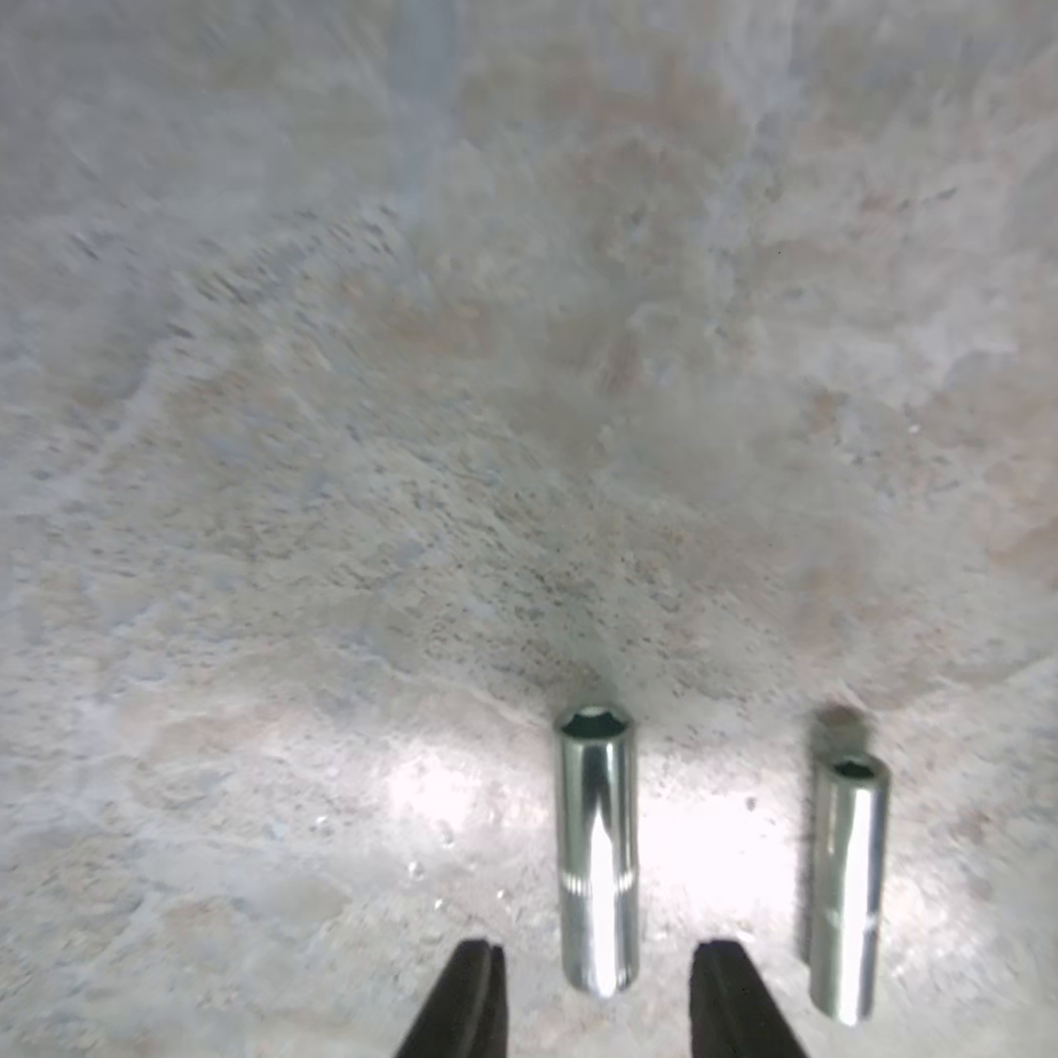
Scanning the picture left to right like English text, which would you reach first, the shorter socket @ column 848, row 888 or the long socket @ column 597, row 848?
the long socket
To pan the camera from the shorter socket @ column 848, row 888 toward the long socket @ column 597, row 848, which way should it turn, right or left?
left
